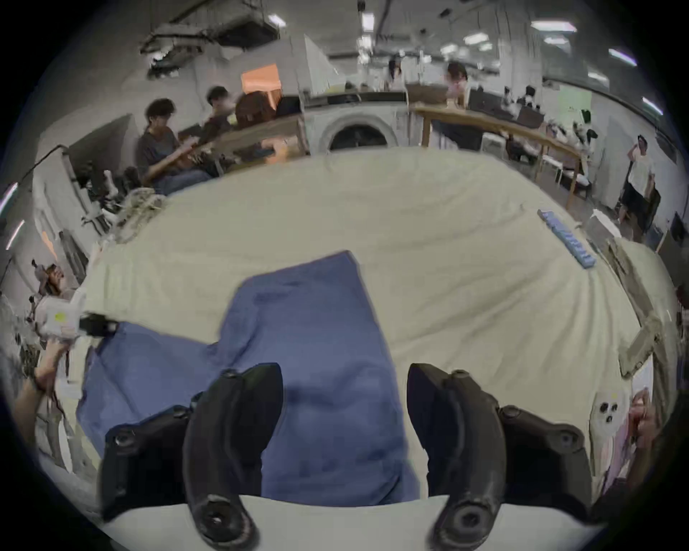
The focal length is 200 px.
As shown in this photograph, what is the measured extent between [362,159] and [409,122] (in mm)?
674

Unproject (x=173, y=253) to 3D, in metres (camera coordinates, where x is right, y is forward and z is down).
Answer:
(-0.388, 0.355, -0.050)

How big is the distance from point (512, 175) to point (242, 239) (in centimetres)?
77.0

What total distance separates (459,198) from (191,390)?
531 mm

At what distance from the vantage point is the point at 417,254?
0.871 feet

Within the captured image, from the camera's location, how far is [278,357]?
0.593ft

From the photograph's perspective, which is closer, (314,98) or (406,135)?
(314,98)

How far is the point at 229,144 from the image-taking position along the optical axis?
1.125 metres

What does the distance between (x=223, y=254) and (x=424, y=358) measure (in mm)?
343

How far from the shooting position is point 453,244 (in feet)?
0.893

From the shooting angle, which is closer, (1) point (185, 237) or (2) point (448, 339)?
(2) point (448, 339)

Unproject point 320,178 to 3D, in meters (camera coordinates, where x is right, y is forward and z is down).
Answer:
(-0.060, 0.480, -0.248)

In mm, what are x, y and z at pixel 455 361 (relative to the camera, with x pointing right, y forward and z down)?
(109, 169, 84)

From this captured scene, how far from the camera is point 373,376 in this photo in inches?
6.30

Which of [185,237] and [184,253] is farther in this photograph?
[185,237]

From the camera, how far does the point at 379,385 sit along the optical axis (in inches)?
6.10

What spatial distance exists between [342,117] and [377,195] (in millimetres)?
872

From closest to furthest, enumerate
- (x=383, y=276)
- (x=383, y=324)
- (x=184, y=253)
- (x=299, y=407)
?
1. (x=299, y=407)
2. (x=383, y=324)
3. (x=383, y=276)
4. (x=184, y=253)

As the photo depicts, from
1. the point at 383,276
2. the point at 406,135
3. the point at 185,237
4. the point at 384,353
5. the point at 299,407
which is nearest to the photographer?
the point at 299,407

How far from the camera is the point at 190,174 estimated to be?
1057mm

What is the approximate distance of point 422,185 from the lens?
400 millimetres

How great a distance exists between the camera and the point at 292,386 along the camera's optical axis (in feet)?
0.526

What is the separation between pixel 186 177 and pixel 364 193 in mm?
1430
